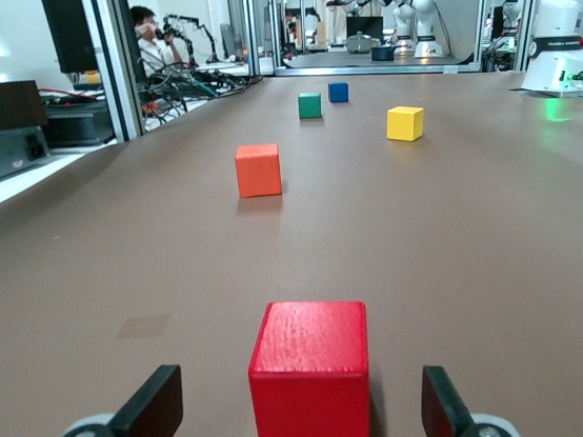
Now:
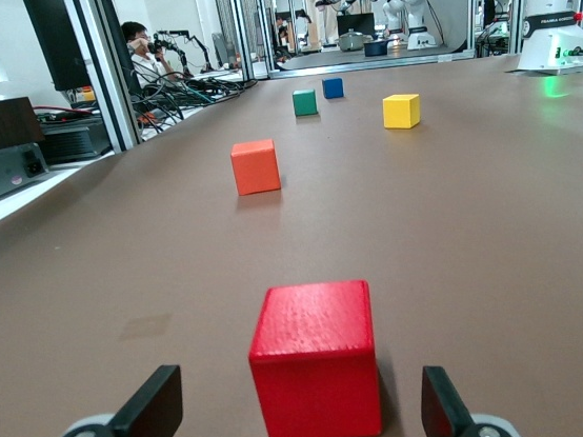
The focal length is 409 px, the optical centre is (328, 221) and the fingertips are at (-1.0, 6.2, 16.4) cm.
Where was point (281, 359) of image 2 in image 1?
[279, 376]
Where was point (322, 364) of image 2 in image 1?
[317, 383]
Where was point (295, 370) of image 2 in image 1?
[291, 387]
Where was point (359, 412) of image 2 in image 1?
[349, 430]
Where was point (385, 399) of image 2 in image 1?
[374, 419]
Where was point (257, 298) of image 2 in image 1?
[255, 306]
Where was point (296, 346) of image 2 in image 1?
[294, 365]
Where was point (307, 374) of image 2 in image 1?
[303, 391]
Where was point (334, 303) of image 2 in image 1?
[331, 324]
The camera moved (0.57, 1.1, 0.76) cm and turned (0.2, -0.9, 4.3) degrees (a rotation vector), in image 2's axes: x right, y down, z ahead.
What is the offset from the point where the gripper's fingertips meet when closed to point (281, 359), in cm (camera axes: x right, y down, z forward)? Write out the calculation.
Same point in image 1: (279, 376)
Lens distortion: small
With the camera's turn undone = (279, 376) rotated by (-0.2, 0.9, -4.3) degrees = (297, 380)
Disparity in y = 380 - 359 = 21 px
Pixels from centre = 380 - 221 = 159 px
Depth = (focal length * move down - pixels from centre * move ahead) / disparity = (409 * 1.1 - 159 * 0.76) / 21 = (449.9 - 120.84) / 21 = 329.06 / 21 = 15.7 cm
Right of the camera = (x - centre x) * depth / focal length = (281 - 328) * 15.7 / 409 = -1.8 cm
Down from the camera = (y - centre y) * depth / focal length = (359 - 221) * 15.7 / 409 = 5.3 cm
Offset = (right, down, depth) - fingertips = (-1.8, 5.3, 15.7) - (-1.0, 6.2, 16.4) = (-0.8, -0.9, -0.7) cm
Would the fingertips close on that exact spot? yes
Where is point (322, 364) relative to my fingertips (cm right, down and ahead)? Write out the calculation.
Same point in image 1: (317, 383)
Lens distortion: small
With the camera's turn undone = (317, 383) rotated by (-0.2, 0.9, -4.3) degrees = (336, 385)
Disparity in y = 385 - 364 = 21 px
Pixels from centre = 385 - 221 = 164 px
Depth = (focal length * move down - pixels from centre * move ahead) / disparity = (409 * 1.1 - 164 * 0.76) / 21 = (449.9 - 124.64) / 21 = 325.26 / 21 = 15.5 cm
Right of the camera = (x - centre x) * depth / focal length = (322 - 328) * 15.5 / 409 = -0.2 cm
Down from the camera = (y - centre y) * depth / focal length = (364 - 221) * 15.5 / 409 = 5.4 cm
Offset = (right, down, depth) - fingertips = (-0.2, 5.4, 15.5) - (-1.0, 6.2, 16.4) = (0.8, -0.8, -0.9) cm
Would the fingertips close on that exact spot? yes
